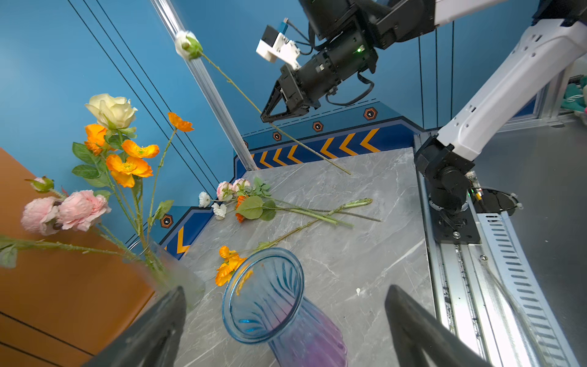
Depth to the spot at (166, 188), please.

72.2 cm.

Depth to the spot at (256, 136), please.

96.7 cm.

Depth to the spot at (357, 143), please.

79.9 cm.

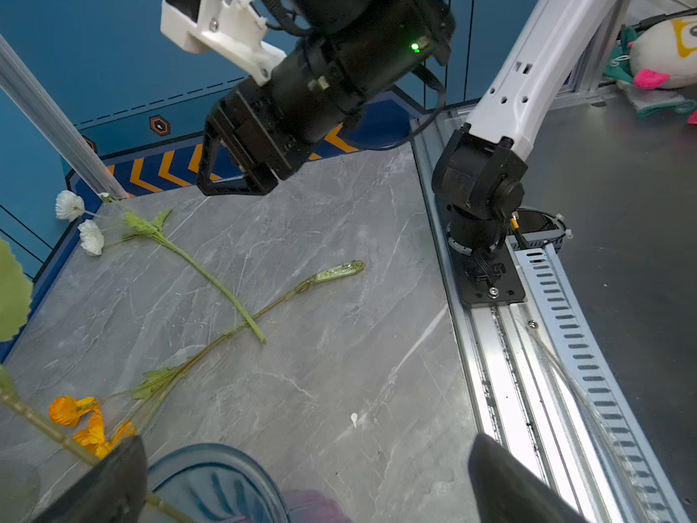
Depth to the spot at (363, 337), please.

42.4 cm.

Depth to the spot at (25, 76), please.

57.2 cm.

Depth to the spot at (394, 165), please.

61.9 cm.

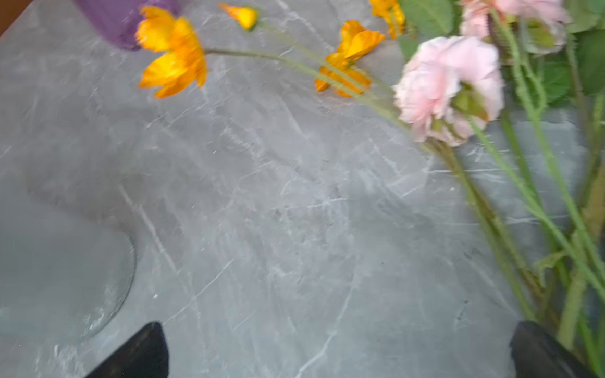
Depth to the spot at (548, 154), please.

21.7 cm.

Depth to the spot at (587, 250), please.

18.3 cm.

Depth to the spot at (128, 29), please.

44.6 cm.

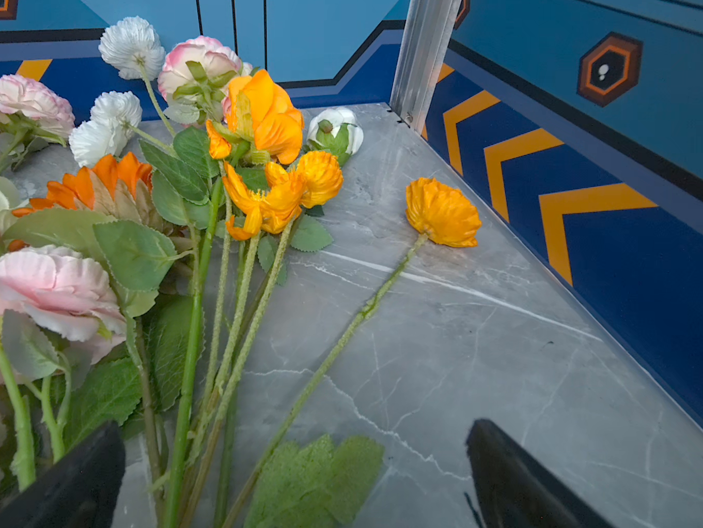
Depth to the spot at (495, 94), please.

38.1 cm.

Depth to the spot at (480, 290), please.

26.4 cm.

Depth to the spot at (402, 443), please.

18.7 cm.

